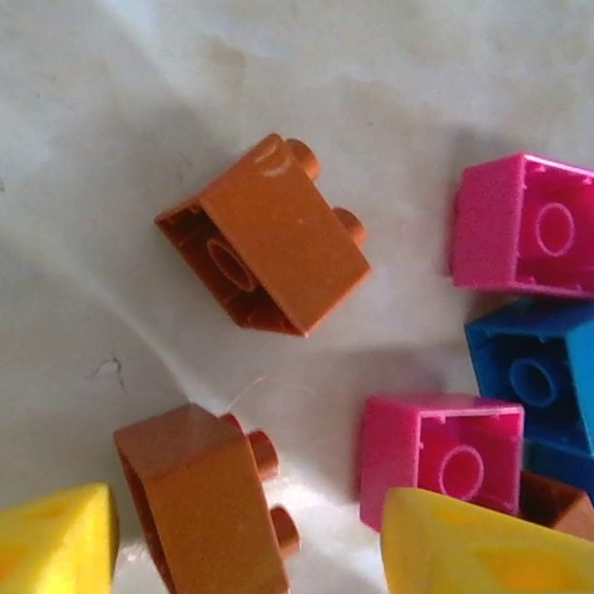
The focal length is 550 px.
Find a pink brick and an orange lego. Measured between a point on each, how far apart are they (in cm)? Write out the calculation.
Pink brick: pixel (530, 213), depth: about 13.3 cm
Orange lego: pixel (275, 252), depth: about 9.5 cm
Offset in the image plane: about 6.5 cm
Depth offset = 13.3 - 9.5 = 3.8 cm
Total distance = sqrt(offset in the image plane^2 + depth offset^2) = sqrt(6.5^2 + 3.8^2) = 7.5 cm
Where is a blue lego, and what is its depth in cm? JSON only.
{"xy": [593, 367], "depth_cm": 12.7}
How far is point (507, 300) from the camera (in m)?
0.157
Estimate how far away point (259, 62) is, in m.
0.126
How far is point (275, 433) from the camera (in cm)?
13.1
